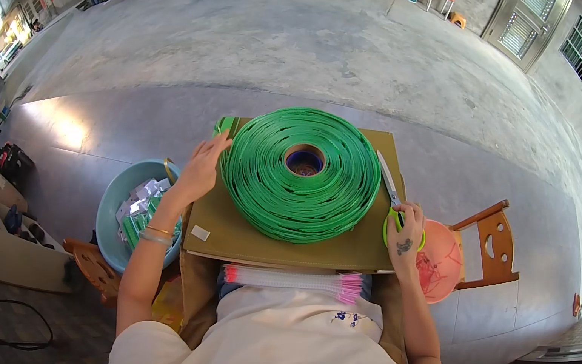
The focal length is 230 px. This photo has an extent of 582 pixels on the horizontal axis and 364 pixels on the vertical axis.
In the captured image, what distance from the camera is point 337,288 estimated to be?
0.375m

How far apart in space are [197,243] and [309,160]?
0.972 ft

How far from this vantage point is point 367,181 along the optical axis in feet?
1.410

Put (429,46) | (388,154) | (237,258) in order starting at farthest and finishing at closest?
(429,46) → (388,154) → (237,258)

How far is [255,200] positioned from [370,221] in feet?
0.751

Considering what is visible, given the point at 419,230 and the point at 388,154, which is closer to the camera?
the point at 419,230

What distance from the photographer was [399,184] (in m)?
0.483

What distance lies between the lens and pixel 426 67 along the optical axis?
60.43 inches

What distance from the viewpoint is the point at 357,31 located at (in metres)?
1.658

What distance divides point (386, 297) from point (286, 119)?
17.63 inches

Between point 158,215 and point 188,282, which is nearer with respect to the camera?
point 158,215

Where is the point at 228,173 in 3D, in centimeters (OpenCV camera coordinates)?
(-11.9, -1.7, 42.9)

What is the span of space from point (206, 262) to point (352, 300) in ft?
1.135

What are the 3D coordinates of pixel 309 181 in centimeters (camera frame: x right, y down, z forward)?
(3.4, -0.1, 42.8)

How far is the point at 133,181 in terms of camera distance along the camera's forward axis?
63.4cm

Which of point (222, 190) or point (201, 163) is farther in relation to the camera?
point (222, 190)

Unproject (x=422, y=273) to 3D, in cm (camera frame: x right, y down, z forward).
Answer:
(41.5, 28.6, 60.4)

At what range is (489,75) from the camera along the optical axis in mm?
1668

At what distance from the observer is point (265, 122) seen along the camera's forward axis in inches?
19.60

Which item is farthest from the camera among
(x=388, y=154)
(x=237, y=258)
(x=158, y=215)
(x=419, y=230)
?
(x=388, y=154)

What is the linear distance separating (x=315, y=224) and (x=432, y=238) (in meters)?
0.491

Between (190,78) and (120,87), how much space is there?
675 mm

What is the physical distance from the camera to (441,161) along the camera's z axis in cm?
112.9
